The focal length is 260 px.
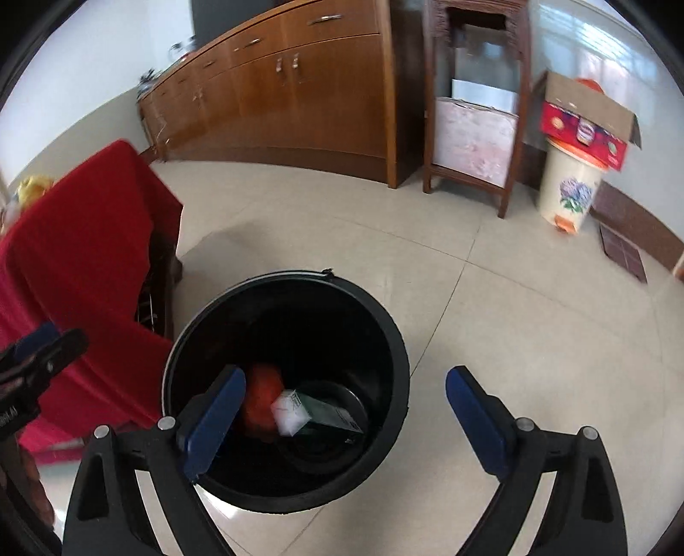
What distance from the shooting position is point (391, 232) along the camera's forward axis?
2.321 feet

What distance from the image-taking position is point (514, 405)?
14.69 inches

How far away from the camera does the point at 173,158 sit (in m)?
1.656

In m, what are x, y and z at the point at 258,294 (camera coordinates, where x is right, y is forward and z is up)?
(-0.101, 0.293, 0.001)

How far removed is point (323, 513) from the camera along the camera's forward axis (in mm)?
299

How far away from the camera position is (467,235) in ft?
2.229

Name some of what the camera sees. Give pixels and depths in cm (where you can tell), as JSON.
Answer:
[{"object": "red cloth", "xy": [77, 256]}, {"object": "black round bin", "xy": [398, 342], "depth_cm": 22.3}, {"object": "red plastic bag", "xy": [261, 398], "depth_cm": 32.6}, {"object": "cardboard box", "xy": [586, 123]}, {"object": "wooden stand", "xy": [475, 128], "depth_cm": 59.4}, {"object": "green-and-white milk carton", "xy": [316, 413], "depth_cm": 32.0}]

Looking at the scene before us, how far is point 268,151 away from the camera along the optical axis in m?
1.088

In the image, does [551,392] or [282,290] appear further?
[551,392]

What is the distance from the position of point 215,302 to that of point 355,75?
31.72 inches

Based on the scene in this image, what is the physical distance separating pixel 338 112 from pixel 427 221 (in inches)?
19.67

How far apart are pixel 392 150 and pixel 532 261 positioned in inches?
21.93

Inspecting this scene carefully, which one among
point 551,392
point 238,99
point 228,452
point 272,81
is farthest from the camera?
point 238,99

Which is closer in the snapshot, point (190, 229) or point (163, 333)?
point (163, 333)

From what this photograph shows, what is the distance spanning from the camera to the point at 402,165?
0.847 meters

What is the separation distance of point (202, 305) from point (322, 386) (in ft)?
1.270

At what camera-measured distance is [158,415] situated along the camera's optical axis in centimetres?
25.1

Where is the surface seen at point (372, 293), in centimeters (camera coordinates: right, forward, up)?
(5.9, 57.3, 0.3)
